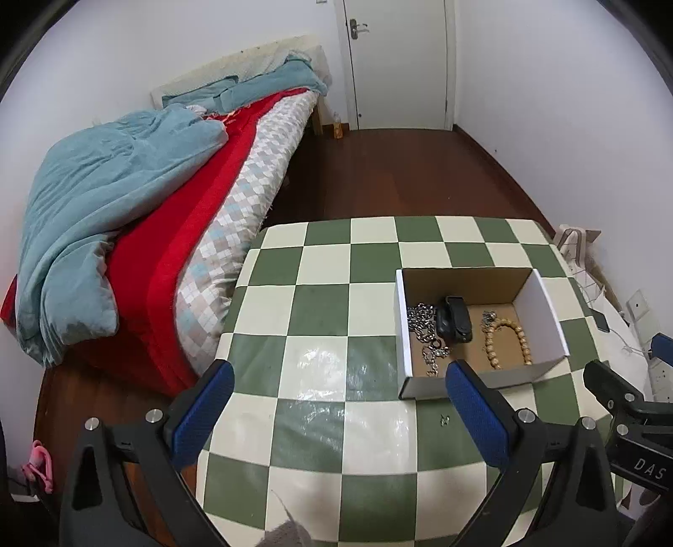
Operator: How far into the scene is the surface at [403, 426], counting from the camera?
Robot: 8.9 inches
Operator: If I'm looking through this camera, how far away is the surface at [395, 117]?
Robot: 70.7 inches
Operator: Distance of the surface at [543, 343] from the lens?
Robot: 8.5 inches
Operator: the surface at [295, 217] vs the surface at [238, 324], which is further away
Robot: the surface at [295, 217]
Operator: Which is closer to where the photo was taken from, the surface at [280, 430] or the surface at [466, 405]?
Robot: the surface at [466, 405]
